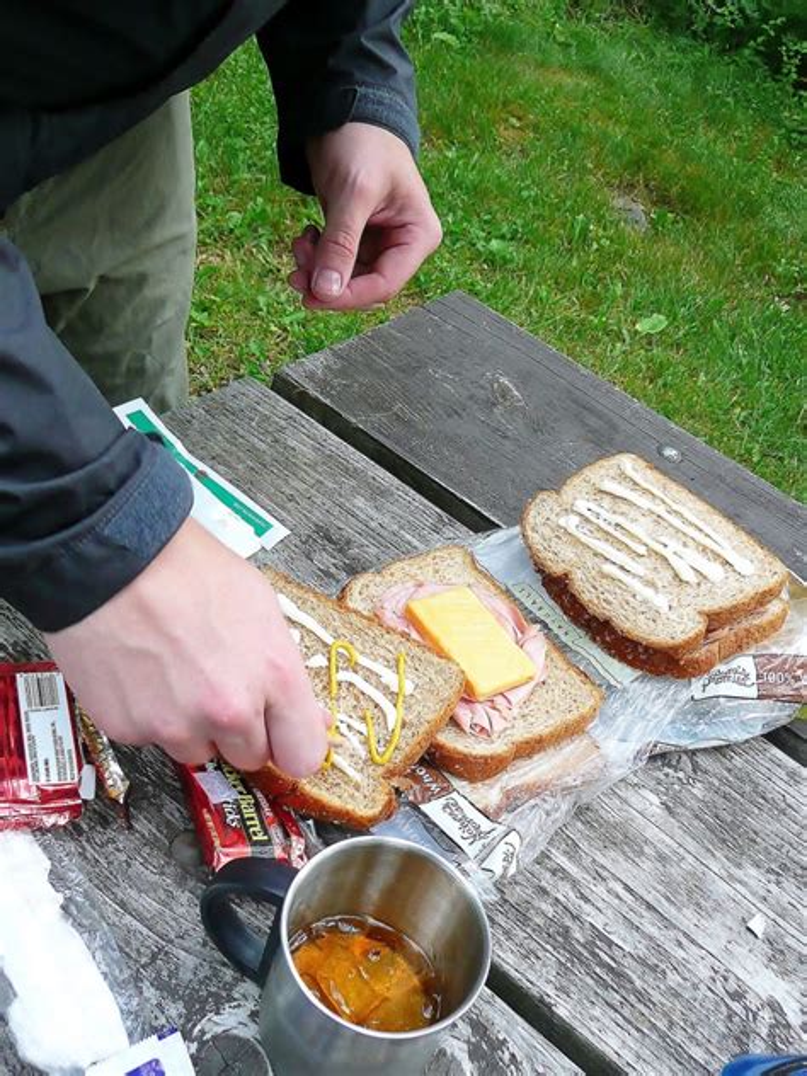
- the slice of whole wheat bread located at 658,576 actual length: 0.138 m
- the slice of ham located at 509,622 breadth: 0.082 m
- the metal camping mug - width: 0.101 m
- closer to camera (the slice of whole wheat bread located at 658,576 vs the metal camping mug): The metal camping mug
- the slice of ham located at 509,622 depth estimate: 0.939 m
